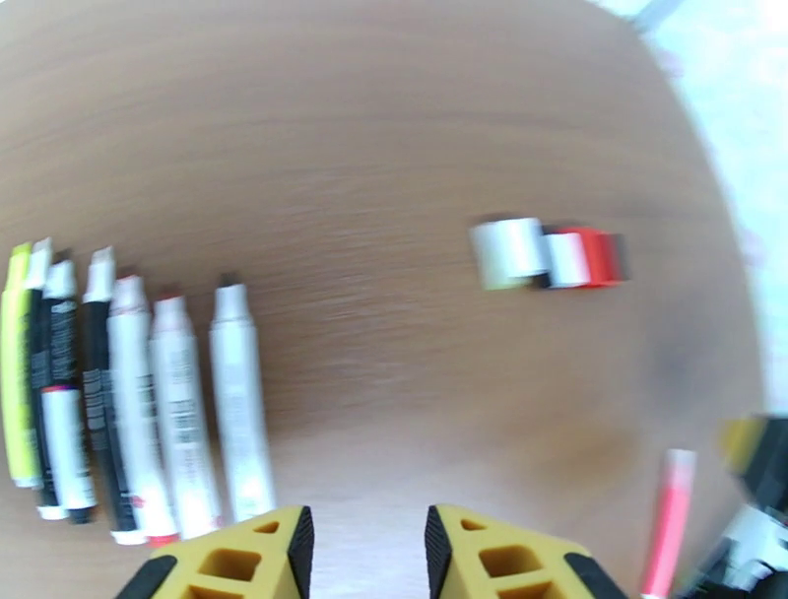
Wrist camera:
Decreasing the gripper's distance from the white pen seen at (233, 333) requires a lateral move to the left.
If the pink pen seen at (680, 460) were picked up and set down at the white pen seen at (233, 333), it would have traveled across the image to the left.
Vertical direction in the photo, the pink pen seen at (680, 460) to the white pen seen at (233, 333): up.
